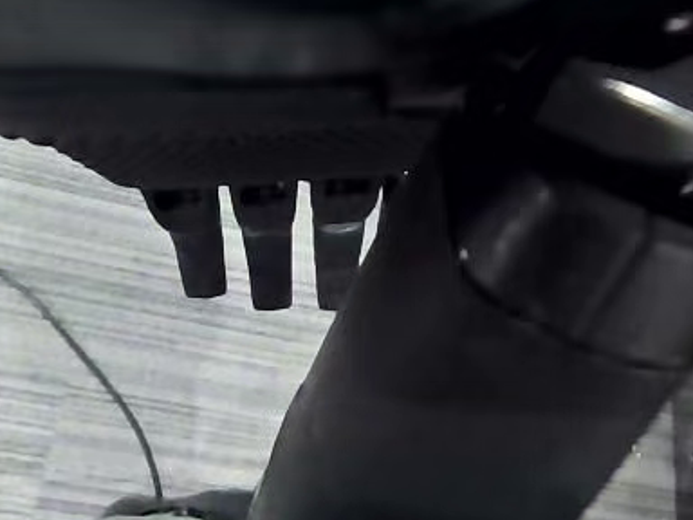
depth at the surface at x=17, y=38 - 1.9 in
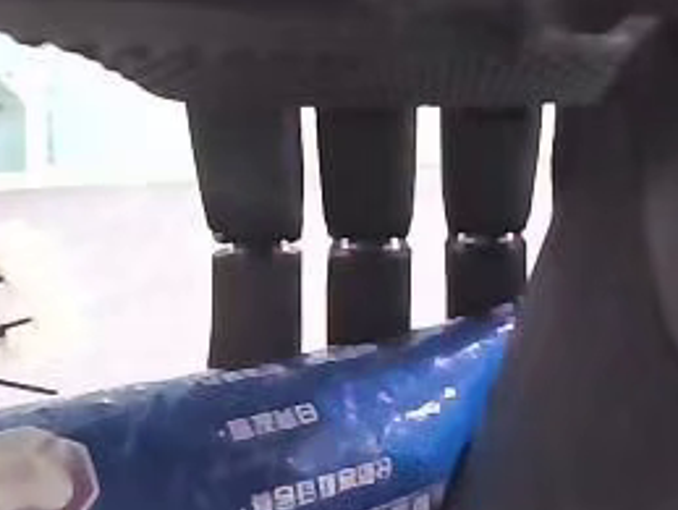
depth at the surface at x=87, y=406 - 3.7 in
